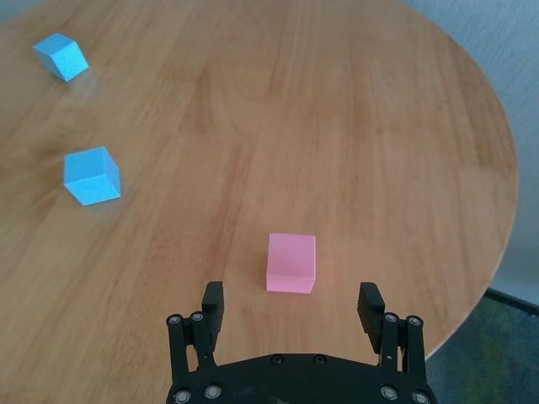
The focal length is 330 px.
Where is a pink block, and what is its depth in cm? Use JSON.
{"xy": [290, 273], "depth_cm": 20.4}
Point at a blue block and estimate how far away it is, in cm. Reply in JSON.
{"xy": [90, 170], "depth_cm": 24.8}
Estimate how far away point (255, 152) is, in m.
0.296
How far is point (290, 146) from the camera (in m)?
0.300
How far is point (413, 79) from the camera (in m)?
0.348
